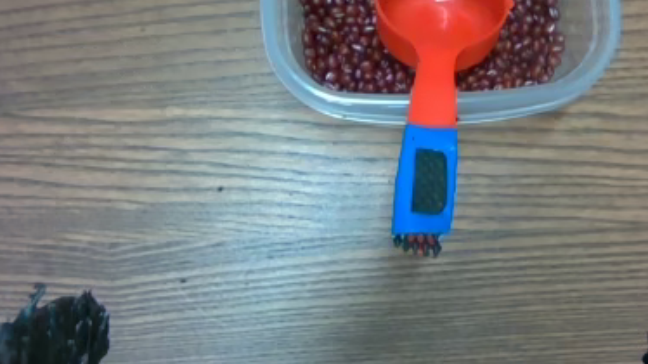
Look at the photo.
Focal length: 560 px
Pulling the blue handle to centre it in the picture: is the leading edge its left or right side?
left
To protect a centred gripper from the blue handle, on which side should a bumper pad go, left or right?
right
